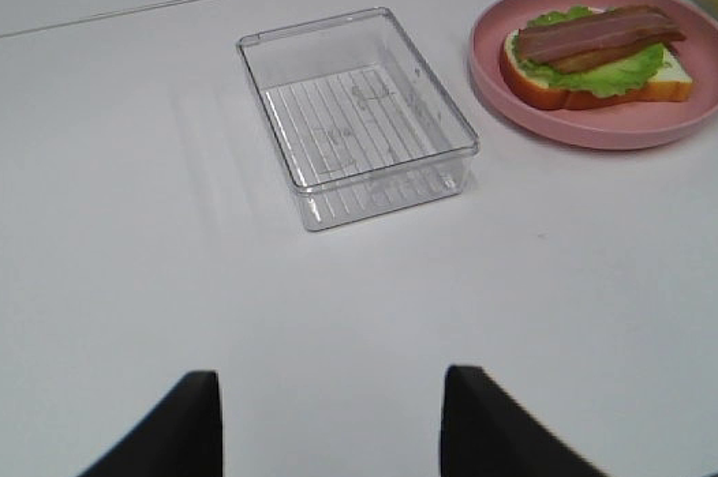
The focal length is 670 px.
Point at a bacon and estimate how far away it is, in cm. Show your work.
Position in the image: (580, 44)
Edge pixels: (519, 56), (675, 23)
Size in the image = √((675 − 519)² + (56 − 23)²) = 159 px
Real size ≈ 13.2 cm
Depth = focal length × real size / size in the image = 670 × 13.2 / 159 = 55.6 cm
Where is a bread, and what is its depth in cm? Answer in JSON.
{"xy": [672, 83], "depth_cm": 53.0}
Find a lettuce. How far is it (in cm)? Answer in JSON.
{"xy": [625, 74], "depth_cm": 53.4}
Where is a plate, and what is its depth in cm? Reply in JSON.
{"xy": [628, 126], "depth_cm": 52.6}
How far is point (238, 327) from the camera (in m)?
0.427
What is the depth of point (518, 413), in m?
0.099
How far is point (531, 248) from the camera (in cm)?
45.8
